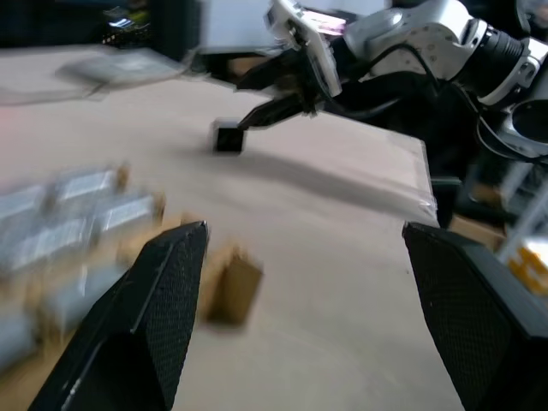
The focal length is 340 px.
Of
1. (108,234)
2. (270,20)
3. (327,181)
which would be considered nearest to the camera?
(108,234)

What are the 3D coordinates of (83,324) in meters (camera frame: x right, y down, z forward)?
(-0.035, 0.022, 0.061)

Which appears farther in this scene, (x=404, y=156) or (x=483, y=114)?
(x=404, y=156)

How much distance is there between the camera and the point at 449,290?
78mm

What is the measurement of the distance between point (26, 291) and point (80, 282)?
0.96 inches

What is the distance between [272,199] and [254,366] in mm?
194

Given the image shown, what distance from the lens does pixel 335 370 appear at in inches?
8.18

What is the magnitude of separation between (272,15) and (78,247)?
0.254 meters

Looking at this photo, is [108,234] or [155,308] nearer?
[155,308]

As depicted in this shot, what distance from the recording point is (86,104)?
0.511 meters

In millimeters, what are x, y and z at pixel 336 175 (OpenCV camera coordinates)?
(80, -39, 448)

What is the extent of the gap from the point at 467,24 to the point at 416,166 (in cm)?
25.0

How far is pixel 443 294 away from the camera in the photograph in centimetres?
8.1

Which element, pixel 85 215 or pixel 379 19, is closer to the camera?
pixel 85 215

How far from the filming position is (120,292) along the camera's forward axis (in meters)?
0.066

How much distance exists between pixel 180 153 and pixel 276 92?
14.1cm

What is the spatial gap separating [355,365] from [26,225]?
8.68 inches

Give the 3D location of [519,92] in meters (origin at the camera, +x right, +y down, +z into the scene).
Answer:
(0.237, -0.110, 0.330)

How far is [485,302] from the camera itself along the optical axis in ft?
0.216

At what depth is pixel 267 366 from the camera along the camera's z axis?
0.202 meters

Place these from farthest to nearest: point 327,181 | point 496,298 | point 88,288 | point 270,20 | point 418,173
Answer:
point 418,173
point 327,181
point 270,20
point 88,288
point 496,298

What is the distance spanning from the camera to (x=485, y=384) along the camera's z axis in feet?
0.215

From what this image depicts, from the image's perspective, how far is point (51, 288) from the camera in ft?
0.577
